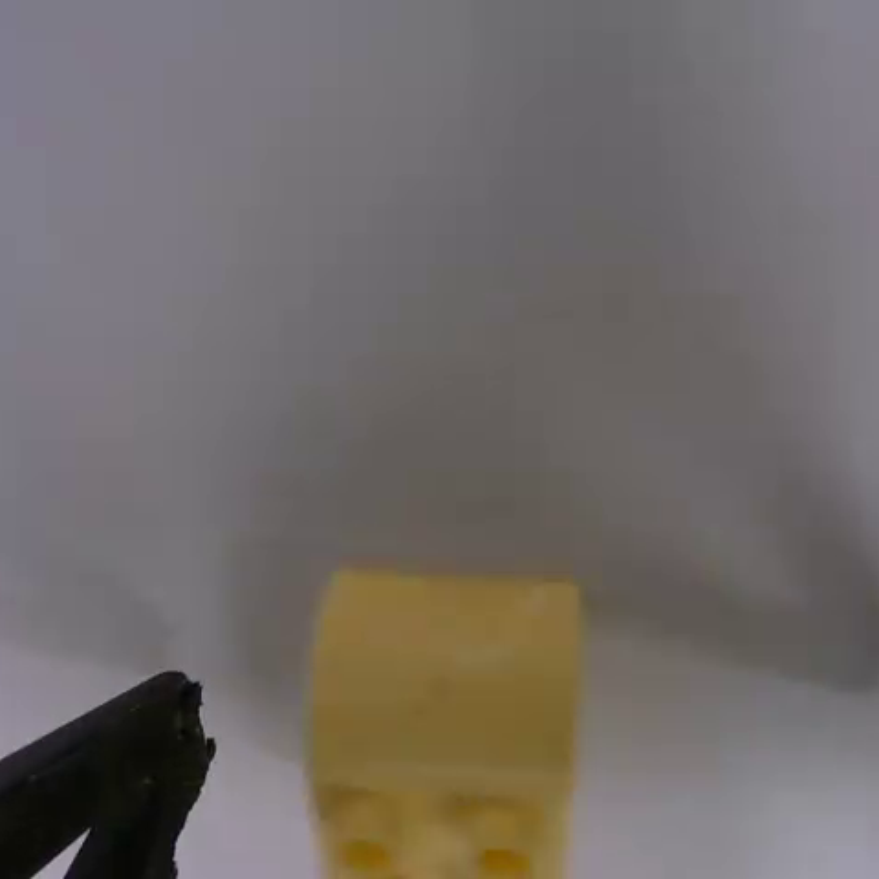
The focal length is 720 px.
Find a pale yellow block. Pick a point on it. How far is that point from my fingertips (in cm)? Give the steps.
Where the fingertips would meet: pixel (551, 711), depth ≈ 9.5 cm
Pale yellow block: pixel (444, 676), depth ≈ 8.4 cm
Ahead = object depth − fingertip depth = 8.4 − 9.5 = -1.1 cm
Right of the fingertips ≈ -1.3 cm
Down from the fingertips ≈ -0.8 cm
Straight-line distance = √(ahead² + right² + down²) = √((-1.1)² + (-1.3)² + (-0.8)²) = 1.9 cm
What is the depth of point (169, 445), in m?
0.085
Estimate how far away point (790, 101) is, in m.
0.065
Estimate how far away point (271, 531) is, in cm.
9.1
